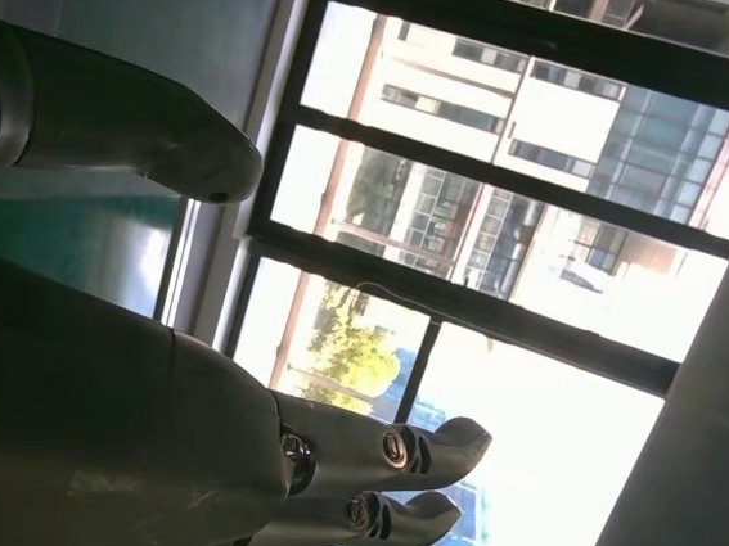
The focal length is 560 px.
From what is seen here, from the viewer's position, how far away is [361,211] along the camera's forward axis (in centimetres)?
233.6

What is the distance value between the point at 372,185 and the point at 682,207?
117.0cm

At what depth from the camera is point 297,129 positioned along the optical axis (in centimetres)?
234.2

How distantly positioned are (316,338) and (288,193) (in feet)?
2.08

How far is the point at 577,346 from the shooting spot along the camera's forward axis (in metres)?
2.19

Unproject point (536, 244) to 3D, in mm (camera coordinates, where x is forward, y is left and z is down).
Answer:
(2215, -675, -110)

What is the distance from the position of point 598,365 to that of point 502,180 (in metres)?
0.81

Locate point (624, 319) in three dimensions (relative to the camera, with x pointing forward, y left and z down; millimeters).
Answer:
(2167, -998, 180)

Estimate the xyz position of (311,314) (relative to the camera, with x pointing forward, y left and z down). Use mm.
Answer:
(2370, 229, 178)

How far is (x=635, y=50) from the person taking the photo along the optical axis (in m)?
2.04

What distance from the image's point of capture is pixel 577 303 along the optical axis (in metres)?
2.20

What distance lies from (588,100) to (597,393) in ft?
3.69

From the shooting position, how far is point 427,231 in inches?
90.19

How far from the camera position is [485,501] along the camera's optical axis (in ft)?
7.48

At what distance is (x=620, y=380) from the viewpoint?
84.80 inches

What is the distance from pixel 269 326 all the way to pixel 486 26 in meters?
1.48

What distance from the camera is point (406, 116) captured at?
7.481ft

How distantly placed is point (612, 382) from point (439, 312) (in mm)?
718
